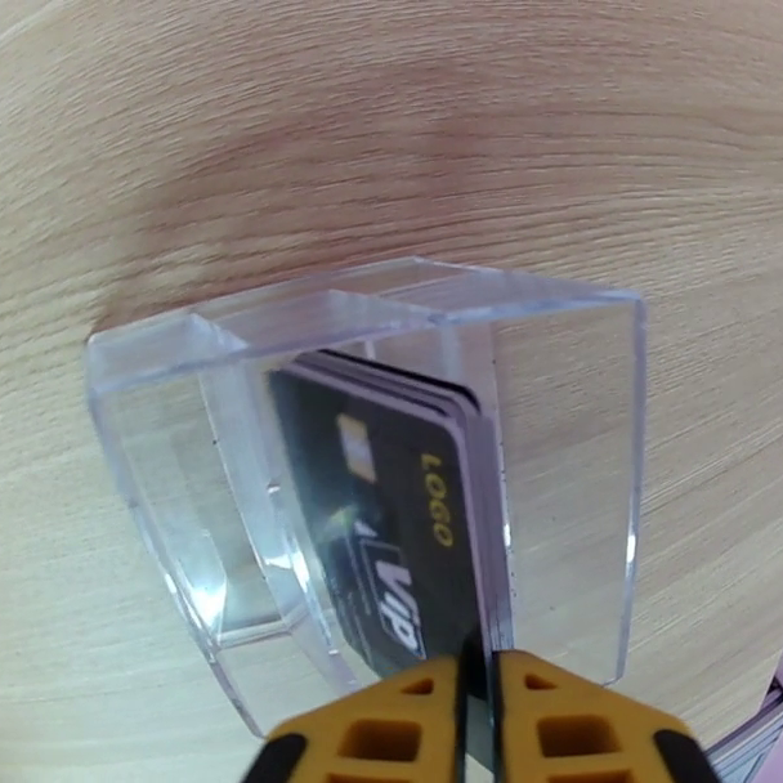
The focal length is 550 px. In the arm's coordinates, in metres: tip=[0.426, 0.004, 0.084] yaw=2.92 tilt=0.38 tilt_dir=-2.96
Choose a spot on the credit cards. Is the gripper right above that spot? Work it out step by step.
Credit cards: pixel (384, 515)
Spot straight below the gripper: (388, 493)
Offset right in the picture ≈ -0.012 m
Offset up in the picture ≈ 0.025 m (as if seen from straight overhead; perspective puts the point's pixel below the landing spot)
Picture right, in the arm's axes = (cos(yaw), sin(yaw)) = (cos(2.92), sin(2.92)) = (-0.976, 0.220)
Picture up, in the arm's axes = (-sin(yaw), cos(yaw)) = (-0.220, -0.976)
Move = offset right × picture right + offset up × picture up = -0.012 × (-0.976, 0.220) + 0.025 × (-0.220, -0.976) = (0.006, -0.027) m
New position = tip + move = (0.426, 0.004) + (0.006, -0.027) = (0.432, -0.023) m
Distance to move = √(0.006² + (-0.027)²) = 0.028 m
Lined up (within 0.02 m)? 0.028 ≥ 0.02, so no
